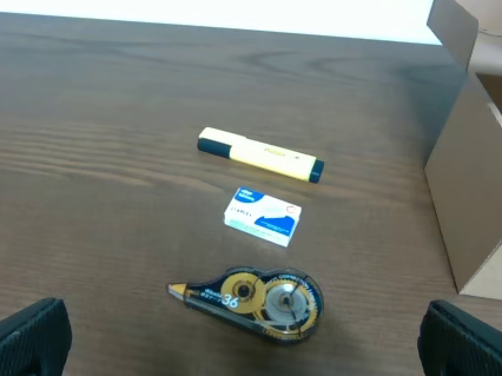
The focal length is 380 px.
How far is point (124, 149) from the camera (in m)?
0.360
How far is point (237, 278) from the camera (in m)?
0.252
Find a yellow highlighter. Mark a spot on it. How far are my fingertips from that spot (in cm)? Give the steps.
Where the fingertips would meet: at (238, 321), depth ≈ 9.5 cm
Yellow highlighter: at (230, 145), depth ≈ 34.8 cm
Ahead = object depth - fingertip depth = 34.8 - 9.5 = 25.3 cm
Right of the fingertips ≈ -1.0 cm
Down from the fingertips ≈ -7.0 cm
Distance = sqrt(ahead^2 + right^2 + down^2) = sqrt(25.3^2 + (-1.0)^2 + (-7.0)^2) = 26.3 cm
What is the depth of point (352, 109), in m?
0.430
